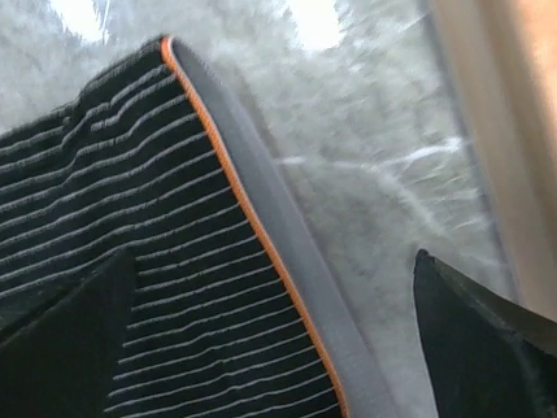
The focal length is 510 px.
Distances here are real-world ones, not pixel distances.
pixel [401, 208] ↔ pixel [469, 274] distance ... 0.03 metres.
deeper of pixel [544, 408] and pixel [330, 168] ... Pixel [330, 168].
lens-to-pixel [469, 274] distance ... 0.15 metres.
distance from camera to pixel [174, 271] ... 0.15 metres.
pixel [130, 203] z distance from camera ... 0.15 metres.
